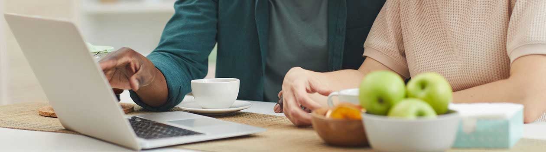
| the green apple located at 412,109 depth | 1.31 m |
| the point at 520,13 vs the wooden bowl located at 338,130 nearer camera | the wooden bowl located at 338,130 |
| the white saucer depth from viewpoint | 1.91 m |
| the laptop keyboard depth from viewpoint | 1.64 m |
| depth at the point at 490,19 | 2.04 m |
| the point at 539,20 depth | 1.85 m |
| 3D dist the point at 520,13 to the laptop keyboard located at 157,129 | 0.87 m |
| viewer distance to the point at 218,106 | 1.93 m |
